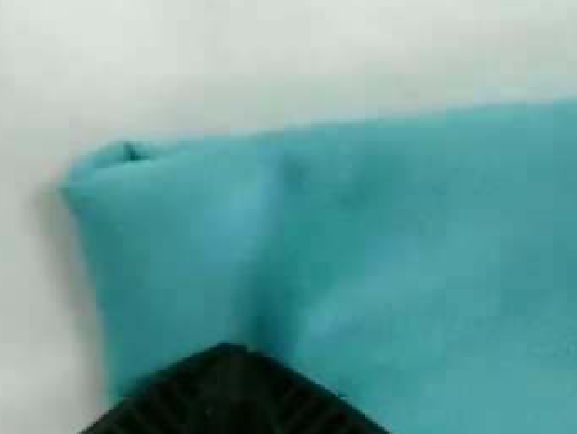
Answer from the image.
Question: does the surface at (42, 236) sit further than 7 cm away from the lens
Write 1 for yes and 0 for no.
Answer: 1

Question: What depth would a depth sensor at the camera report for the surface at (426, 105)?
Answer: 12.4 cm.

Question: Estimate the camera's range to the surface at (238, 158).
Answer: 12.2 cm.

